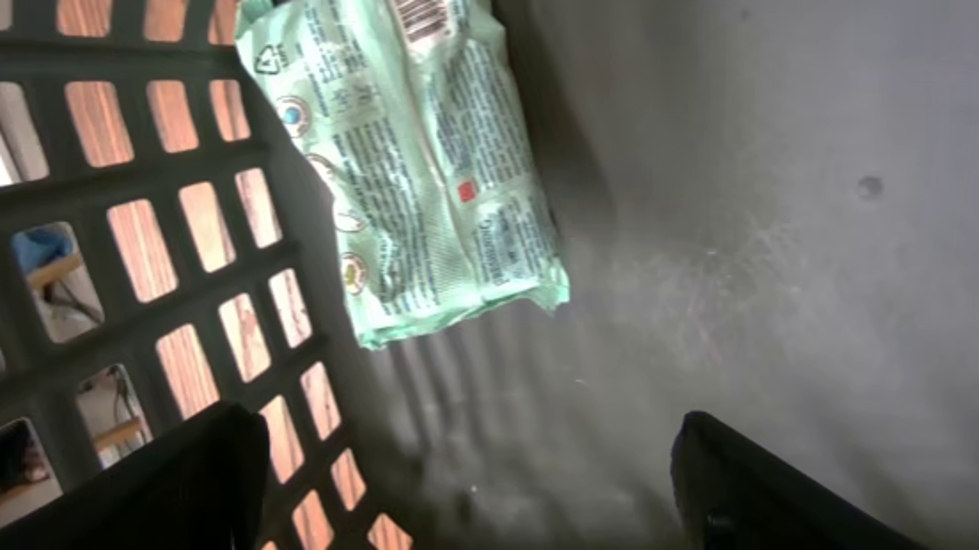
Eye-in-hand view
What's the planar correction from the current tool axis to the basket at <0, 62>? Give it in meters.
To line the gripper up with the basket at <0, 62> in its own frame, it should move 0.095m to the left and 0.052m up.

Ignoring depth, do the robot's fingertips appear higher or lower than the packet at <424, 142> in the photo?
In the photo, the robot's fingertips appear lower than the packet at <424, 142>.

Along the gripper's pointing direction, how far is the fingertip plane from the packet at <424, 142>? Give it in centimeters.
The packet at <424, 142>: 9.6cm.

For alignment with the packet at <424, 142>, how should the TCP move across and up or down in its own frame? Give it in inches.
To center the packet at <424, 142> on the tool axis, the gripper moves 0.4in to the left and 0.8in up.

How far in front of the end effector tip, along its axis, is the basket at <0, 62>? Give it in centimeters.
5.0cm ahead.

